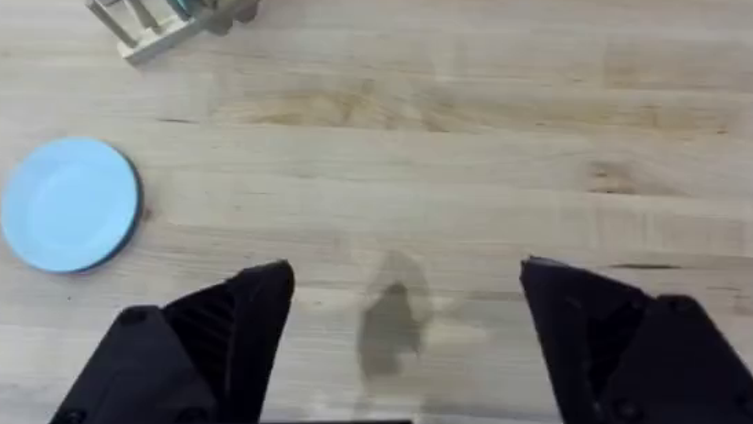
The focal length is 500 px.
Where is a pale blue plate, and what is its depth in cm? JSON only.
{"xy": [72, 194], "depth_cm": 42.1}
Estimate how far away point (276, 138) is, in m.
0.426
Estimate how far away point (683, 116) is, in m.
0.412
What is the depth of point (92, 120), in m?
0.437
